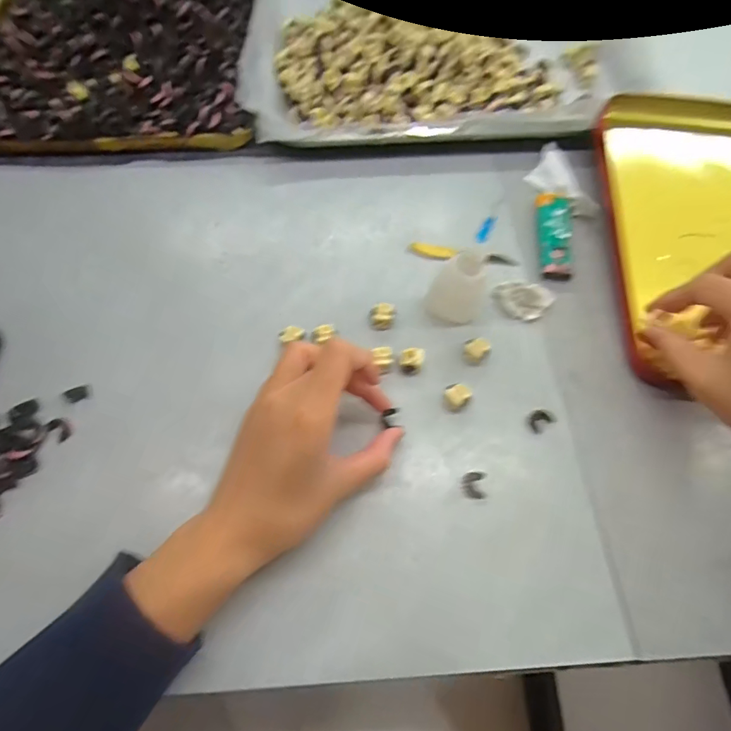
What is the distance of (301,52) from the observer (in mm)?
440

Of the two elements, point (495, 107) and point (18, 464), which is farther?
point (495, 107)

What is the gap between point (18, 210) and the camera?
335mm

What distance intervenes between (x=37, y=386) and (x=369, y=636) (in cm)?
25.9

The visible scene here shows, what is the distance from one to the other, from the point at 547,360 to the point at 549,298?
0.048 m

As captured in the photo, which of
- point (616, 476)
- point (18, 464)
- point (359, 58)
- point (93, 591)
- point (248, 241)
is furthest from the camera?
point (359, 58)

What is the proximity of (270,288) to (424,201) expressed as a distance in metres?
0.146

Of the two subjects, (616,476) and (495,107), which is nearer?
(616,476)

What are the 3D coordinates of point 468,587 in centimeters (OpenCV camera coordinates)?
(5.9, 12.9, 26.8)

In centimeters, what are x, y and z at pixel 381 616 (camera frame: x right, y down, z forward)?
(0.9, 14.1, 25.6)

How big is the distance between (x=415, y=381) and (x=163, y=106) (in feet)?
1.061

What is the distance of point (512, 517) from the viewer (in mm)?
288

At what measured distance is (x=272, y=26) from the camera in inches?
17.59

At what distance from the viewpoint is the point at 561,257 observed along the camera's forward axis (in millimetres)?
371

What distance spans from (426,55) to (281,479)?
40.3 centimetres

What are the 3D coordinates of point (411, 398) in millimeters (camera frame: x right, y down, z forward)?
(30, 23, 317)

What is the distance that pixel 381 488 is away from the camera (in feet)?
0.941

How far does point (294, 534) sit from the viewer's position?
0.237 meters

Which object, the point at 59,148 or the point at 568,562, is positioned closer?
the point at 568,562

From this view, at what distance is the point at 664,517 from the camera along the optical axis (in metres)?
0.301

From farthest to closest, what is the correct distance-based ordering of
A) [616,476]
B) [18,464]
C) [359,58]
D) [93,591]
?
1. [359,58]
2. [616,476]
3. [18,464]
4. [93,591]

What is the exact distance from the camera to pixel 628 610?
0.882 feet

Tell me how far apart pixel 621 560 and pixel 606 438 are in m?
0.077
